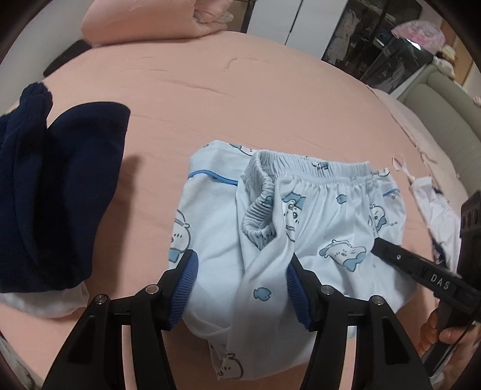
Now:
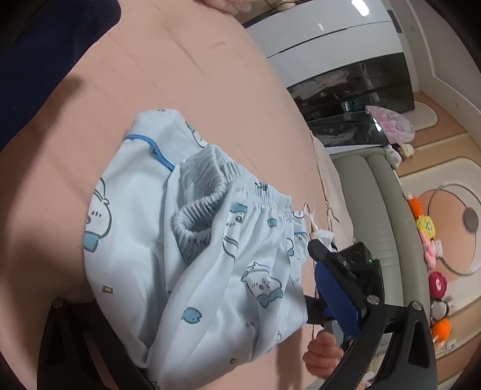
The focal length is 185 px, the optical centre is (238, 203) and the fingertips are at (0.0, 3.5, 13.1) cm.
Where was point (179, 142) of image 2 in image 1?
[232, 161]
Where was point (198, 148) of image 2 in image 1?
[249, 158]
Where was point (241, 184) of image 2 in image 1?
[289, 175]
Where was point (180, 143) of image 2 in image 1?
[232, 162]
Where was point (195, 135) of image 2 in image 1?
[243, 149]
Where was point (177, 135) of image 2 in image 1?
[226, 157]
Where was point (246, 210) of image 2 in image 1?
[297, 197]
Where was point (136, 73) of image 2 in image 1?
[173, 131]
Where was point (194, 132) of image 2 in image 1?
[242, 148]
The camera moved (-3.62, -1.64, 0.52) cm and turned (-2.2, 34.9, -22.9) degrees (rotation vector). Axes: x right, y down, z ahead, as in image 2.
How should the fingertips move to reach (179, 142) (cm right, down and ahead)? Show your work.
Same point in image 1: (232, 161)
Lens distortion: too large to triangulate
Estimated depth ≈ 11.5 cm
Right of the camera ≈ -4.0 cm
Down from the camera ≈ -4.1 cm
Offset = (right, down, depth) − fingertips = (-4.0, -4.1, 11.5) − (0.0, 3.5, 13.1) = (-4.0, -7.6, -1.6) cm
Would closing now pinch that exact spot? no
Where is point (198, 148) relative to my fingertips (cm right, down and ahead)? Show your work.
Same point in image 1: (249, 158)
Lens distortion: small
With the camera's turn undone = (249, 158) rotated by (2.2, -34.9, 22.9) degrees = (151, 128)
Disparity in x = 151 − 198 = -47 px
Pixels from centre = 151 − 238 = -87 px
Depth = (focal length × move right − pixels from centre × move ahead) / disparity = (185 × (-3.62) − (-87) × 0.52) / (-47) = (-669.7 − (-45.24)) / (-47) = -624.46 / (-47) = 13.3 cm
Right of the camera ≈ -3.1 cm
Down from the camera ≈ -4.2 cm
Offset = (right, down, depth) − fingertips = (-3.1, -4.2, 13.3) − (0.0, 3.5, 13.1) = (-3.1, -7.7, 0.2) cm
Would closing now pinch that exact spot? no
